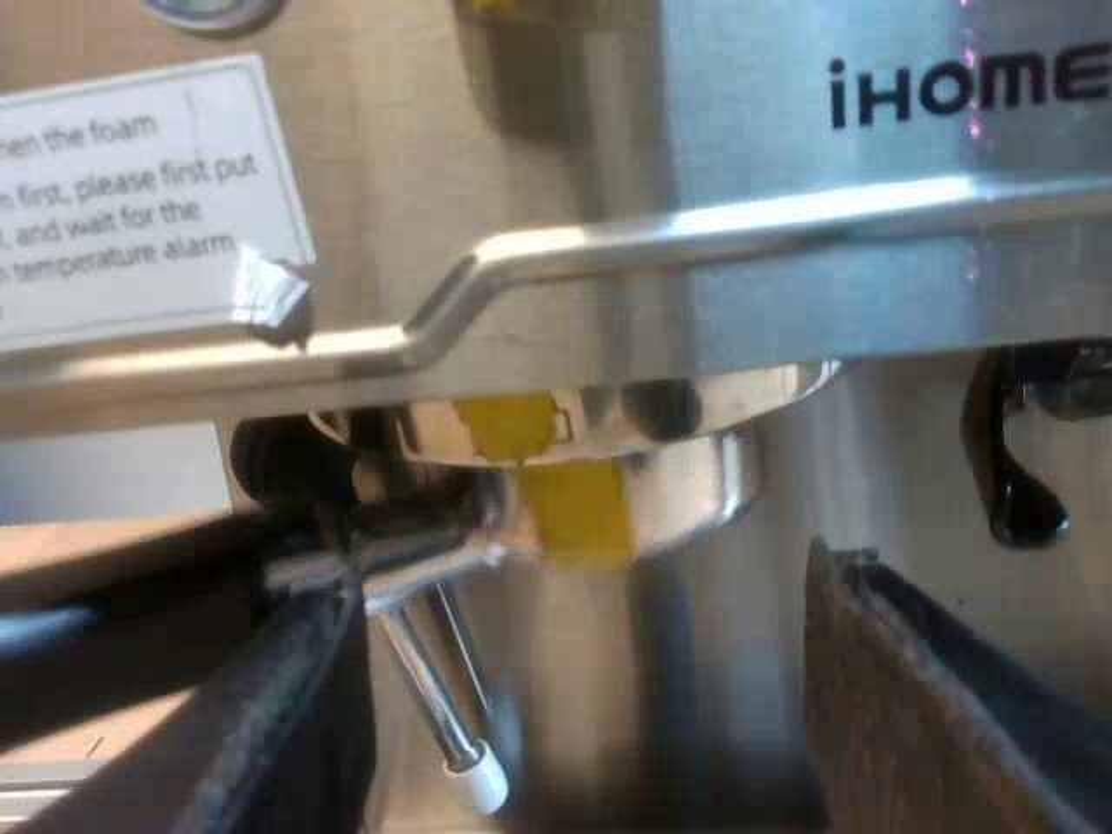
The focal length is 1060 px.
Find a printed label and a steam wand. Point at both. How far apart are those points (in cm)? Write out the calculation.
Printed label: pixel (138, 191), depth ≈ 11.3 cm
Steam wand: pixel (428, 687), depth ≈ 25.2 cm
Difference in the image plane ≈ 8.6 cm
Depth difference = 25.2 - 11.3 = 13.9 cm
Straight-line distance = sqrt(difference in the image plane^2 + depth difference^2) = sqrt(8.6^2 + 13.9^2) = 16.3 cm
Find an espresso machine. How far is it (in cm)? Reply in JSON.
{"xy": [869, 209], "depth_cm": 10.7}
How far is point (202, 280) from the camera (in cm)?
11.6
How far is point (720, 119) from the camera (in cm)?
10.6
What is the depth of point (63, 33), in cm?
10.7
